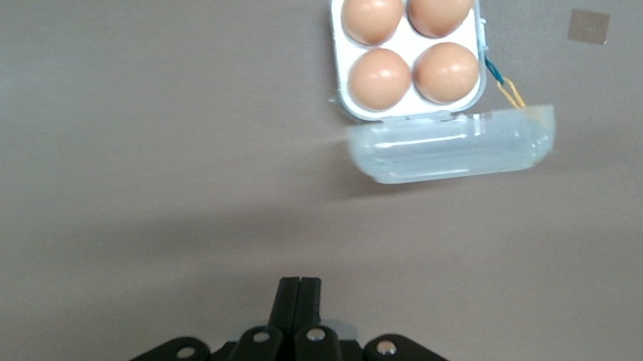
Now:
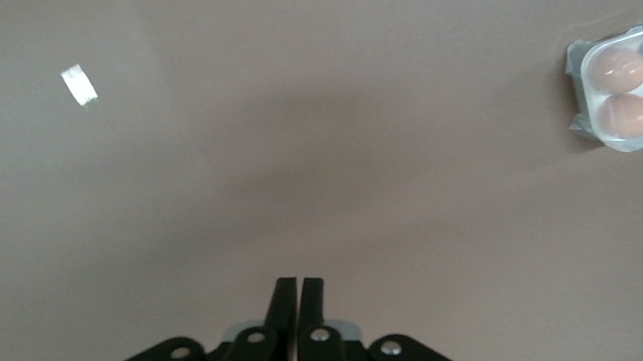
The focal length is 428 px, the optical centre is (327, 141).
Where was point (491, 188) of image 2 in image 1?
[217, 160]
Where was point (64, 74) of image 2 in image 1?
out of view
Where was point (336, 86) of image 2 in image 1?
out of view
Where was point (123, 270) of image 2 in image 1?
out of view
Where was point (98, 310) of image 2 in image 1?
out of view
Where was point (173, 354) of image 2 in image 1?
on the gripper
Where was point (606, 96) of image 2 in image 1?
[356, 45]
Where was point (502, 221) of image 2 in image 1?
[225, 212]
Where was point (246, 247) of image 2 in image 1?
out of view
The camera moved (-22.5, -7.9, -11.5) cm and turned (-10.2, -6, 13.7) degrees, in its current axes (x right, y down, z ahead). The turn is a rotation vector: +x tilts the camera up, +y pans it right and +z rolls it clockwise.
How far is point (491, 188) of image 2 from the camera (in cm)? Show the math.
Match in image 1: (217, 160)
Lens distortion: small
With the camera's turn undone = (217, 160) rotated by (10.2, 6, -13.7) degrees = (262, 104)
Disparity in x = 262 - 491 = -229 px
Pixels from centre = 262 - 327 = -65 px
Depth = (focal length · move right - pixels from centre · move ahead) / disparity = (428 · (-22.5) - (-65) · (-11.5)) / (-229) = (-9630 - 747.5) / (-229) = -10377.5 / (-229) = 45.3 cm
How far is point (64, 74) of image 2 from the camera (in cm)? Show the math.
Match in image 1: out of view, so can't triangulate
Estimated depth ≈ 44.7 cm
